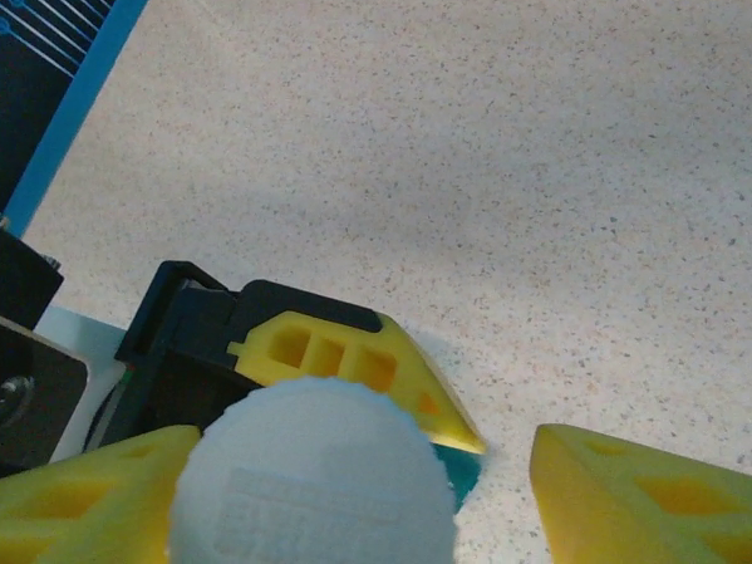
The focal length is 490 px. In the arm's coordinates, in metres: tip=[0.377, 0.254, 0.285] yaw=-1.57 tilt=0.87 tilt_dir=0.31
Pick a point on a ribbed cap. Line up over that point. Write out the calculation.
Ribbed cap: pixel (315, 477)
Going straight down, the gripper lands at: (366, 450)
Error right in the picture ~ 0.002 m
Error up in the picture ~ -0.004 m
Picture right, in the arm's axes = (cos(yaw), sin(yaw)) = (cos(-1.57), sin(-1.57)) = (0.001, -1.000)
Picture up, in the arm's axes = (-sin(yaw), cos(yaw)) = (1.000, 0.001)
Move = error right * picture right + error up * picture up = 0.002 * (0.001, -1.000) + (-0.004) * (1.000, 0.001) = (-0.004, -0.002) m
New position = tip + move = (0.377, 0.254) + (-0.004, -0.002) = (0.373, 0.252) m
Length of the move = sqrt((-0.004)**2 + (-0.002)**2) = 0.004 m
Lined up before moving (within 0.02 m)? 0.004 < 0.02, so yes
